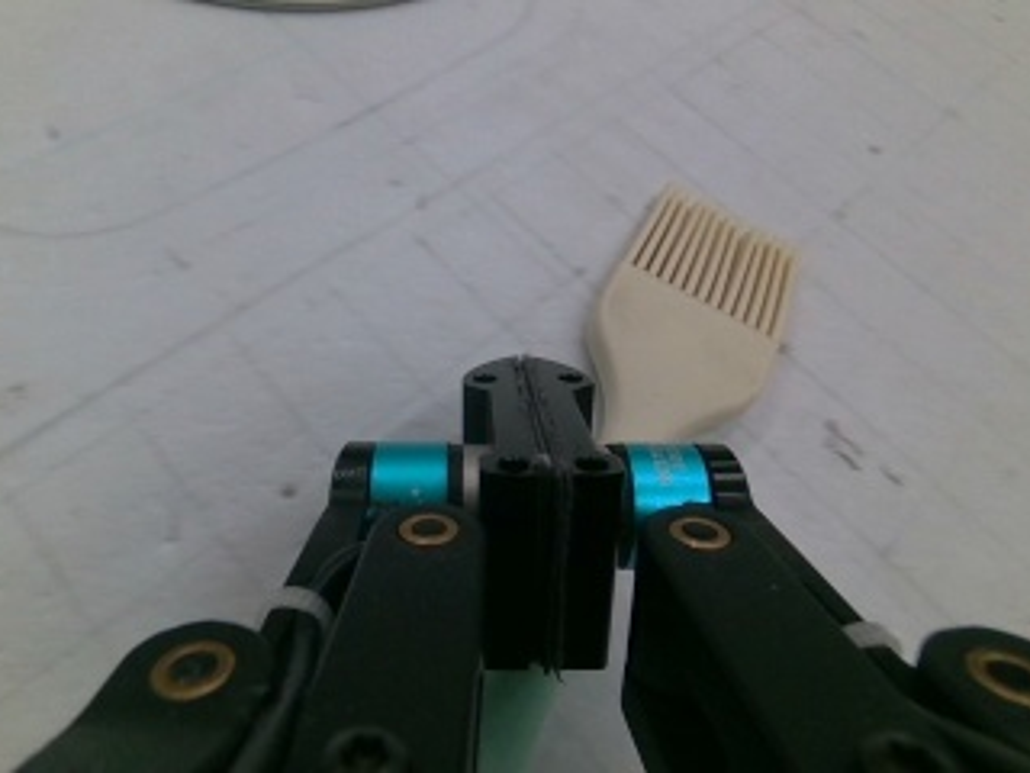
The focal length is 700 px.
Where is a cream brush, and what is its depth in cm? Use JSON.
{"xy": [696, 304], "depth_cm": 13.0}
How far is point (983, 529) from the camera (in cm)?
12.0
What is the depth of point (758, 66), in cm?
17.3
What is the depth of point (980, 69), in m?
0.19
